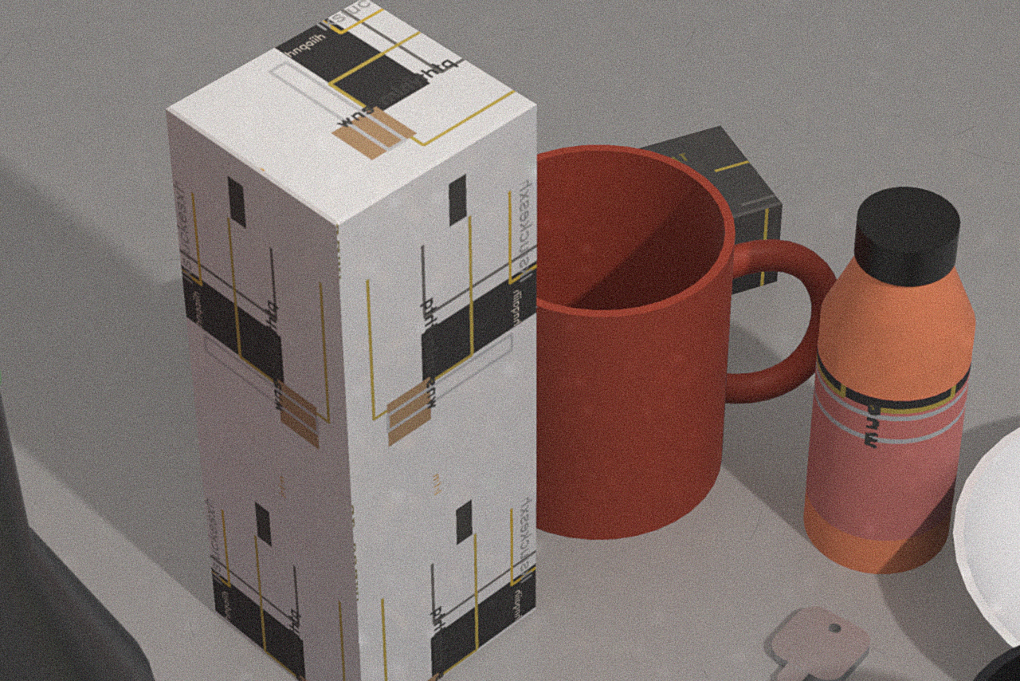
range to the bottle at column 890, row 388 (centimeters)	91
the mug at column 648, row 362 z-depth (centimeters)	93
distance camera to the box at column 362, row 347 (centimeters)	82
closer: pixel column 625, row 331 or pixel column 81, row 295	pixel column 625, row 331
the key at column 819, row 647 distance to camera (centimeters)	94
